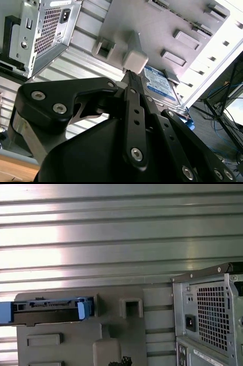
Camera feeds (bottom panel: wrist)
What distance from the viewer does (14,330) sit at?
0.337 metres

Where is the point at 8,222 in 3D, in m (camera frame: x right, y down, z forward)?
(-0.199, -0.094, 0.357)

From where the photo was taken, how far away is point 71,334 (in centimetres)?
34.0

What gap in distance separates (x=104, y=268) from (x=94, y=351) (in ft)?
0.587

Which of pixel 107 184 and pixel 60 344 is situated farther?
pixel 107 184

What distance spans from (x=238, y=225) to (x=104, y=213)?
0.796 feet

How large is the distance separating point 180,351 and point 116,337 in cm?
10.6

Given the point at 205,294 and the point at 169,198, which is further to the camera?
the point at 169,198

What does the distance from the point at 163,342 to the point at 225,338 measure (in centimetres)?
13.9

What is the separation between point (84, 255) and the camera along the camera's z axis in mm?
363

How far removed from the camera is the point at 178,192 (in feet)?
1.279

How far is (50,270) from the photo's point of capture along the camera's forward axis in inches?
13.97

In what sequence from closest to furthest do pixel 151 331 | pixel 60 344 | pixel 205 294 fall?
pixel 205 294 < pixel 60 344 < pixel 151 331

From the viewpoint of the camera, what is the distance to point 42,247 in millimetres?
358

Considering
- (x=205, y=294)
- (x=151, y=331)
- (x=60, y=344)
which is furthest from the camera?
(x=151, y=331)

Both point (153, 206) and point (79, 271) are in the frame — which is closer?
point (79, 271)

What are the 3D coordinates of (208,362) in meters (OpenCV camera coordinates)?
(0.104, 0.105, 0.249)

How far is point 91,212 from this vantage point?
37.2 centimetres

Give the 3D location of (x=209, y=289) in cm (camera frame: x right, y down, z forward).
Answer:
(11.2, 1.8, 27.1)

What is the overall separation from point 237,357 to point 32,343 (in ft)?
0.944

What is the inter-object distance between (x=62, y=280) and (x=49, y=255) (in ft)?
0.163

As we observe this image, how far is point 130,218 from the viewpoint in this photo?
0.377 m

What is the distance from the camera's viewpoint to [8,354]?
0.332 meters
